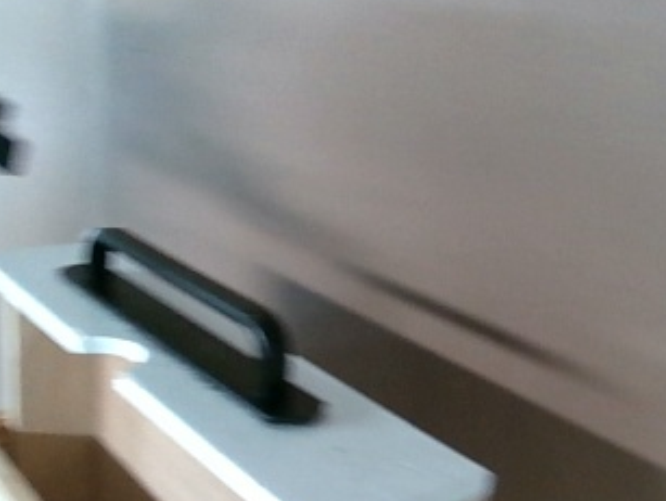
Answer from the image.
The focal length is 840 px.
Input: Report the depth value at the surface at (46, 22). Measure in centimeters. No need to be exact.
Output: 83
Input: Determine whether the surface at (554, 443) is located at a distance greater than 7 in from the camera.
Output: Yep
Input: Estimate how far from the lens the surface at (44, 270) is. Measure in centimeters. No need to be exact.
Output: 44
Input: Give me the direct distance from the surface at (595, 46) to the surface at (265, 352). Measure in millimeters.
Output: 191
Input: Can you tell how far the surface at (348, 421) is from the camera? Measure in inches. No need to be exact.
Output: 13
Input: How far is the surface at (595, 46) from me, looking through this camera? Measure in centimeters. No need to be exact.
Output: 36
